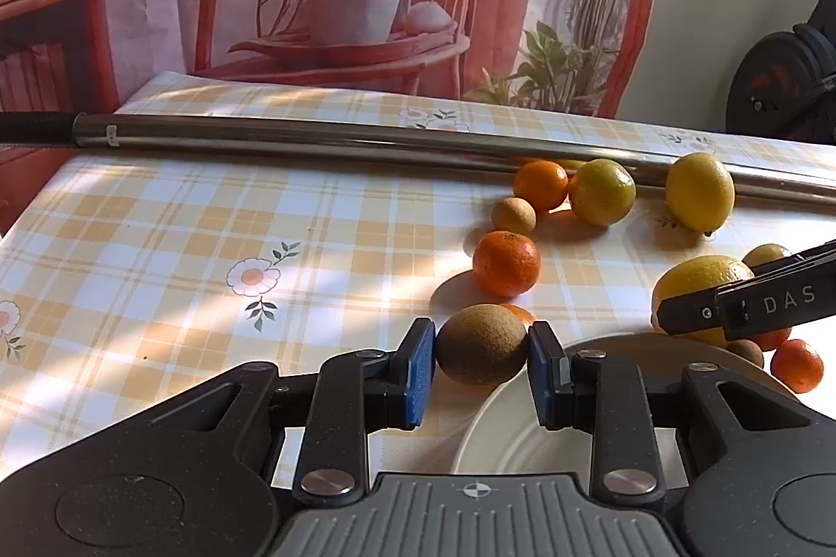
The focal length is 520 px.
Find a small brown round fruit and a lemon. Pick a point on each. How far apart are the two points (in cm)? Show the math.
Small brown round fruit: pixel (481, 341), depth ≈ 14.0 cm
Lemon: pixel (699, 183), depth ≈ 35.3 cm
Offset across the image ≈ 17.1 cm
Depth offset = 35.3 - 14.0 = 21.3 cm
Distance = √(offset across the image² + depth offset²) = √(17.1² + 21.3²) = 27.3 cm
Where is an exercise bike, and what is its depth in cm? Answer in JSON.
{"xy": [797, 87], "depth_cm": 112.4}
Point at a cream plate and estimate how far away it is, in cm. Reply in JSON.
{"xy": [505, 440], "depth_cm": 19.7}
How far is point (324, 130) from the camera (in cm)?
36.2
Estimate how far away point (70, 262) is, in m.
0.24
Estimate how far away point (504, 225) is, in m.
0.33
